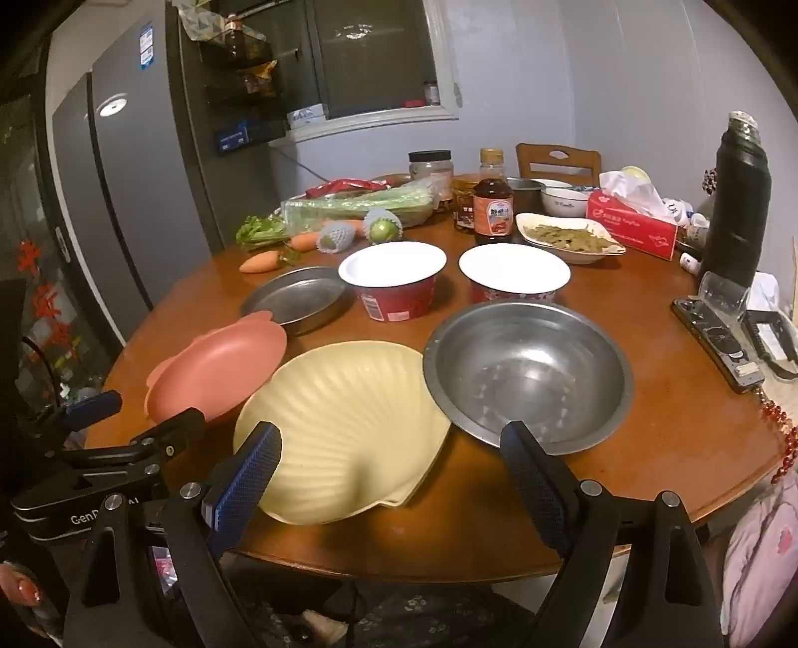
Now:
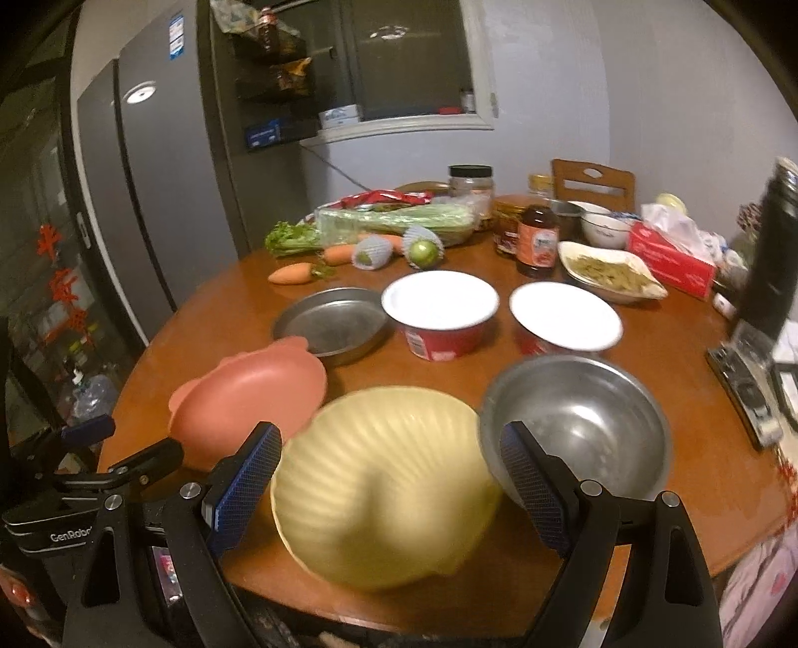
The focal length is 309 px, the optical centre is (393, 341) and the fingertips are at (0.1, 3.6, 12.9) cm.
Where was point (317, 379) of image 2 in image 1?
[279, 343]
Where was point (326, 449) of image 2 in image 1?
[286, 403]
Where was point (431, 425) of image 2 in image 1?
[385, 374]
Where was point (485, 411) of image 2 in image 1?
[429, 351]
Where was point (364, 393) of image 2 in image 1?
[320, 349]
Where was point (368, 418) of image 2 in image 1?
[324, 371]
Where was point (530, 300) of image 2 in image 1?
[478, 257]
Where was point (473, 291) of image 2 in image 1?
[422, 254]
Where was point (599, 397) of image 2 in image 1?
[554, 340]
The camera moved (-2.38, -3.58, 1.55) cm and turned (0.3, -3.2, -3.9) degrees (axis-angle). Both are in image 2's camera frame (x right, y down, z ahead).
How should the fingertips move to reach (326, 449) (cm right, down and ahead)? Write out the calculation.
In image 1: (286, 403)
Lens distortion: too large to triangulate
Depth ≈ 20.7 cm
Right of the camera ≈ -4.8 cm
Down from the camera ≈ 7.7 cm
Offset = (right, down, depth) - fingertips = (-4.8, 7.7, 20.7) - (0.1, 3.6, 12.9) = (-4.9, 4.1, 7.8) cm
Between the fingers? no
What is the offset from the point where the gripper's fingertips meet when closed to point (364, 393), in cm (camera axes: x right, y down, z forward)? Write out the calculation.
In image 1: (320, 349)
Lens distortion: small
Corrected for the turn = (320, 349) rotated by (-0.3, 3.2, 3.9) degrees = (338, 346)
Disparity in y = 346 - 393 = -47 px
Pixels from centre = 346 - 341 = 5 px
Depth = (focal length * move down - pixels from centre * move ahead) / disparity = (309 * (-3.58) - 5 * 1.55) / (-47) = (-1106.22 - 7.75) / (-47) = -1113.97 / (-47) = 23.7 cm
Right of the camera = (x - centre x) * depth / focal length = (364 - 393) * 23.7 / 309 = -2.2 cm
Down from the camera = (y - centre y) * depth / focal length = (393 - 341) * 23.7 / 309 = 4.0 cm
Offset = (right, down, depth) - fingertips = (-2.2, 4.0, 23.7) - (0.1, 3.6, 12.9) = (-2.3, 0.4, 10.8) cm
Between the fingers? no
